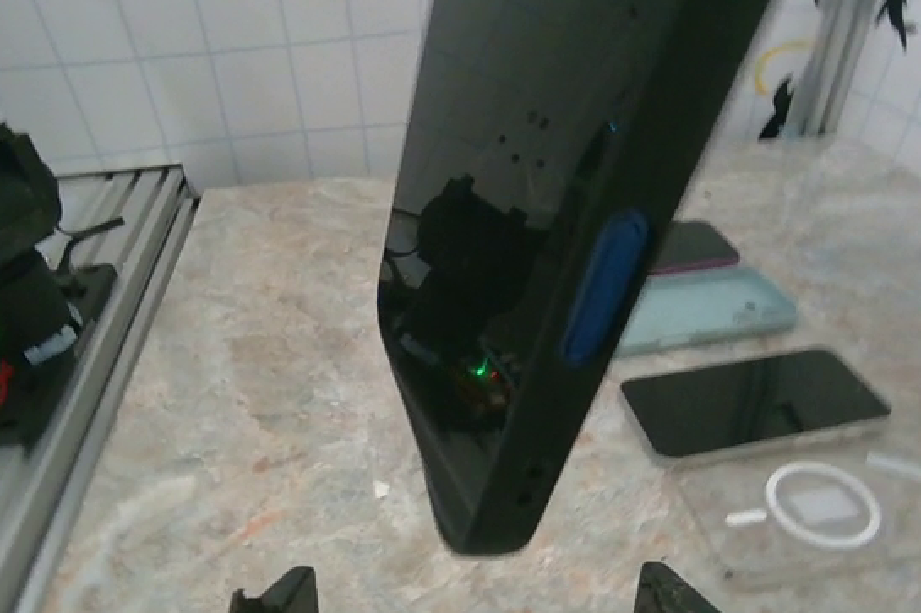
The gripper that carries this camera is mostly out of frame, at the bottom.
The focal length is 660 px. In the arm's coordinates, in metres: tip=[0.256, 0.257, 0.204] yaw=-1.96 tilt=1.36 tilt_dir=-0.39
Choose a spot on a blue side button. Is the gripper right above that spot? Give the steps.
Blue side button: pixel (621, 244)
Going straight down, the gripper lands at: (478, 600)
Gap right in the image ≈ 0.014 m
Gap up in the image ≈ 0.003 m
Image right, in the arm's axes = (cos(yaw), sin(yaw)) = (cos(-1.96), sin(-1.96)) = (-0.379, -0.925)
Image up, in the arm's axes = (-sin(yaw), cos(yaw)) = (0.925, -0.379)
Move = gap right · image right + gap up · image up = 0.014 · (-0.379, -0.925) + 0.003 · (0.925, -0.379) = (-0.003, -0.014) m
New position = tip + move = (0.256, 0.257) + (-0.003, -0.014) = (0.253, 0.243) m
Distance to move = √((-0.003)² + (-0.014)²) = 0.014 m
Lined up (within 0.02 m)? 0.014 < 0.02, so yes
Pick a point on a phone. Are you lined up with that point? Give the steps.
Phone: pixel (712, 409)
Going straight down, the gripper lands at: (478, 600)
Gap right in the image ≈ 0.137 m
Gap up in the image ≈ 0.236 m
Image right, in the arm's axes = (cos(yaw), sin(yaw)) = (cos(-1.96), sin(-1.96)) = (-0.379, -0.925)
Image up, in the arm's axes = (-sin(yaw), cos(yaw)) = (0.925, -0.379)
Move = gap right · image right + gap up · image up = 0.137 · (-0.379, -0.925) + 0.236 · (0.925, -0.379) = (0.166, -0.216) m
New position = tip + move = (0.256, 0.257) + (0.166, -0.216) = (0.422, 0.041) m
Distance to move = √(0.166² + (-0.216)²) = 0.272 m
Lined up (within 0.02 m)? 0.272 ≥ 0.02, so no
